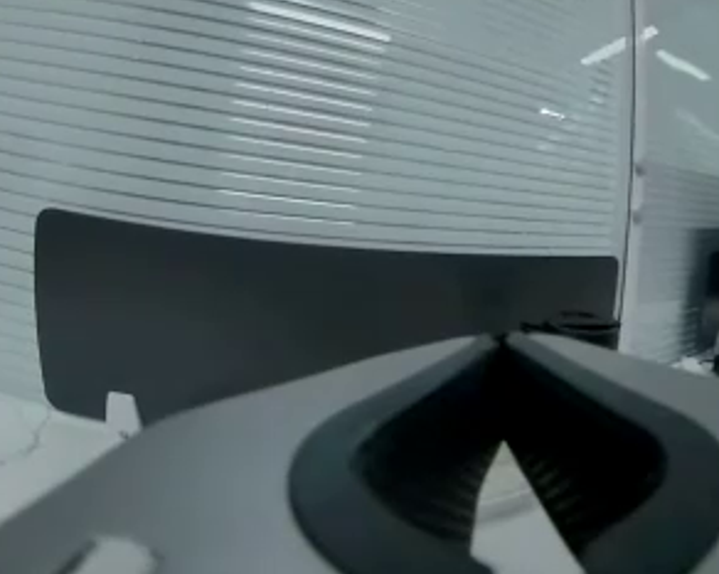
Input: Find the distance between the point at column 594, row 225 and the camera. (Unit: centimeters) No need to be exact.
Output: 53 cm, roughly.
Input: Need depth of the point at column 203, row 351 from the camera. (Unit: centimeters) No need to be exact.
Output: 43 cm, roughly.
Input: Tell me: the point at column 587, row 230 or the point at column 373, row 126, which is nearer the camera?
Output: The closer one is the point at column 373, row 126.
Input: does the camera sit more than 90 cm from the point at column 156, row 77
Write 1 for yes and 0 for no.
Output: 0
